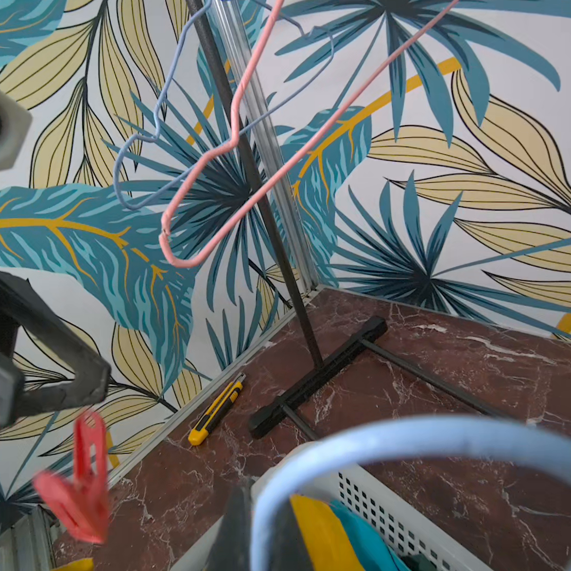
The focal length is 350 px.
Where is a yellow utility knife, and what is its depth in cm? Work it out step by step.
Pixel: (221, 404)
Endpoints: (191, 444), (245, 375)
Size in pixels = √((245 − 191)² + (444 − 375)²) = 88 px
Physical size ≈ 15.5 cm
Distance = focal length × physical size / size in pixels = 350 × 15.5 / 88 = 61.6 cm
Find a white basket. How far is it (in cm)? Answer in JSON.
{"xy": [407, 531], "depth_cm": 31.3}
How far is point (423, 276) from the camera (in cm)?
65.8
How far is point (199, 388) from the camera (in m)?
0.791
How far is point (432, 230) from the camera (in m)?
0.597
